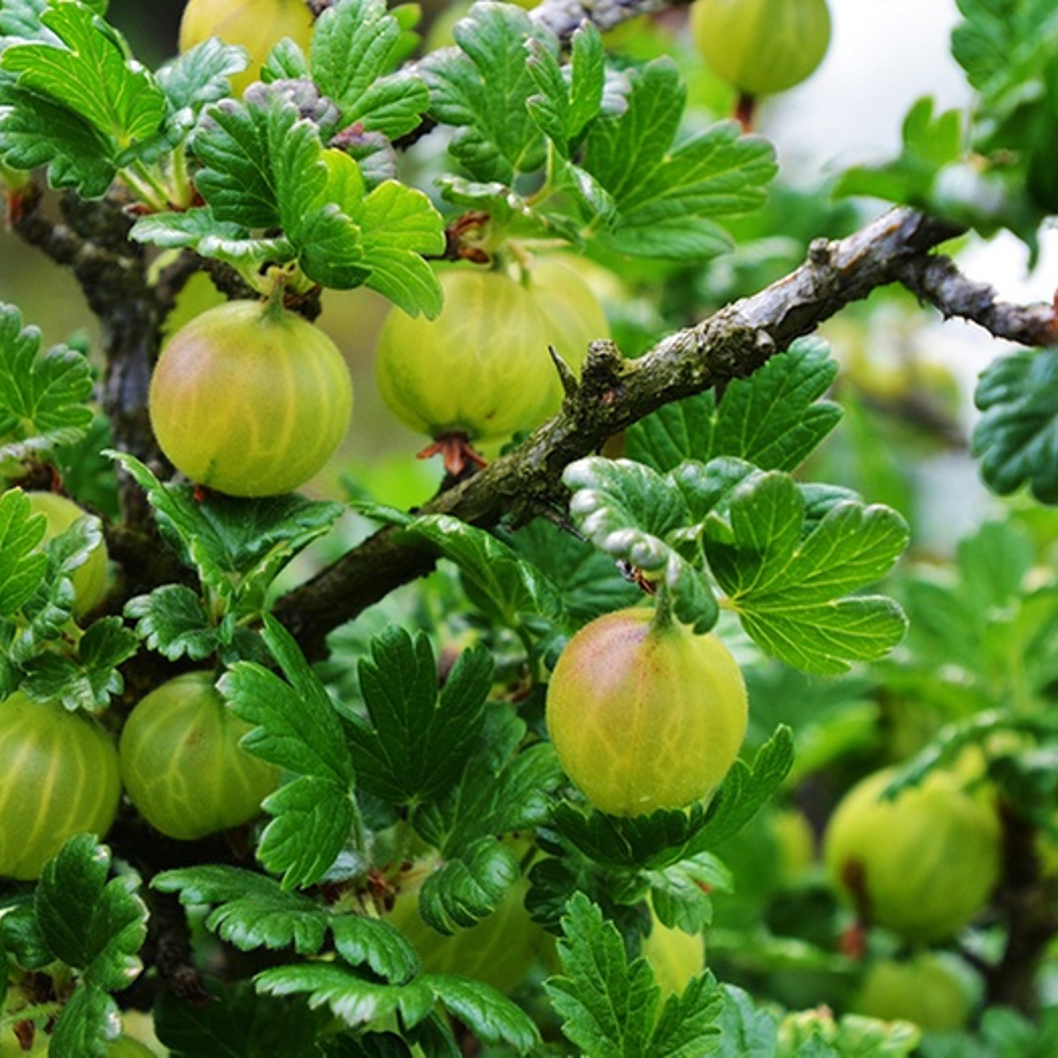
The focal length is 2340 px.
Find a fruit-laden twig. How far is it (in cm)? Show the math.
Pixel: (620, 404)
Edge pixels: (287, 622), (923, 217)
Apparent span = √((923 - 287)² + (622 - 217)²) = 754 px
True span ≈ 7.8 cm
Distance from the camera = focal length × true span / apparent span = 2340 × 7.8 / 754 = 24.2 cm
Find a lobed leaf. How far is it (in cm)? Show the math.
Pixel: (404, 1000)
Edge pixels: (255, 976), (534, 1022)
Apparent span = √((534 - 255)² + (1022 - 976)²) = 283 px
True span ≈ 2.8 cm
Distance from the camera = focal length × true span / apparent span = 2340 × 2.8 / 283 = 23.2 cm
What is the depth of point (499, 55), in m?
0.256
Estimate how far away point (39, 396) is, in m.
0.258
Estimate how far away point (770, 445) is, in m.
0.258
